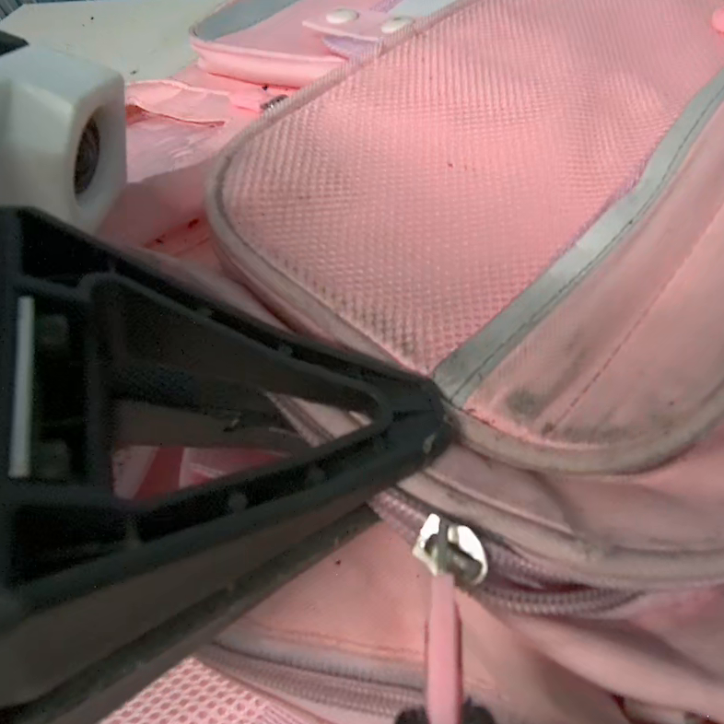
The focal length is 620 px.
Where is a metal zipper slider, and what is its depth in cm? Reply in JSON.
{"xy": [449, 549], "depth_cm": 12.0}
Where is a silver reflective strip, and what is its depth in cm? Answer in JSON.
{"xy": [461, 372], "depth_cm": 13.3}
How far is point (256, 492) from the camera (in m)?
0.099
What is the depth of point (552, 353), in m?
0.134
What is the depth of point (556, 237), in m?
0.158
